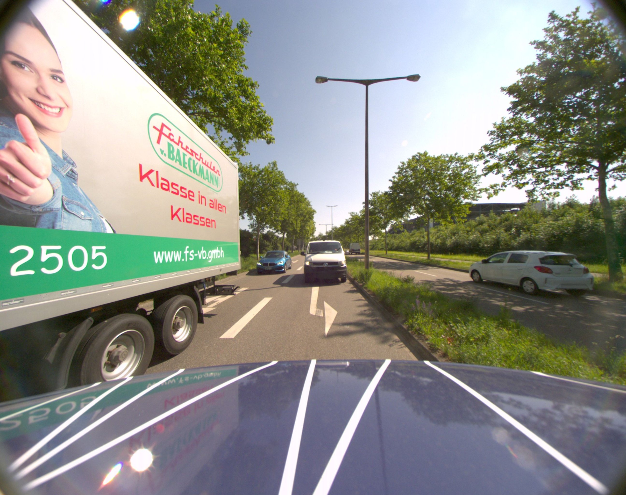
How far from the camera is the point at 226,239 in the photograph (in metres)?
4.82

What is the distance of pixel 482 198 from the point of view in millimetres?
21250

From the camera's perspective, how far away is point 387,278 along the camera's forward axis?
10.2 metres

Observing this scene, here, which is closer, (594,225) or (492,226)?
(594,225)

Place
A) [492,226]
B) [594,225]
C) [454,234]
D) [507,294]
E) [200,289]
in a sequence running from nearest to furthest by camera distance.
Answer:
[200,289], [507,294], [594,225], [492,226], [454,234]

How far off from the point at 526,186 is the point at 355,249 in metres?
36.6

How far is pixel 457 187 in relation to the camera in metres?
22.3

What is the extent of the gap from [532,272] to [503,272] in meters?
1.11

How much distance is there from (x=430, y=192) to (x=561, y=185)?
13.6 metres

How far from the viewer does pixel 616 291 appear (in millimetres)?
5489

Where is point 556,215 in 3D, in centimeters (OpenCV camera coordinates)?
(2698, -382, 2452)

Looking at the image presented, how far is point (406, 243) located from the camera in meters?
60.0

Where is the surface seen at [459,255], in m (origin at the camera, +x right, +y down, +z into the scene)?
(21.65, 0.79, 32.77)

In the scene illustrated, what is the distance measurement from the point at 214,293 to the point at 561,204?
3882 cm

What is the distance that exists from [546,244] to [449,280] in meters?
18.1

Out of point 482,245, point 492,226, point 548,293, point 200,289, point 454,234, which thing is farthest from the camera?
point 454,234

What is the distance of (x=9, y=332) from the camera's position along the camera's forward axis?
143 centimetres

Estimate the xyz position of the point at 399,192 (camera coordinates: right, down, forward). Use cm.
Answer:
(857, -571, 2208)

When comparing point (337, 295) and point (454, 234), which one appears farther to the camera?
point (454, 234)

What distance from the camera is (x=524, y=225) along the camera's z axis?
2705cm

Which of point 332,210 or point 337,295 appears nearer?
point 337,295

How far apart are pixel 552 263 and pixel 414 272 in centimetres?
786

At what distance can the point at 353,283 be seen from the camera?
927 cm
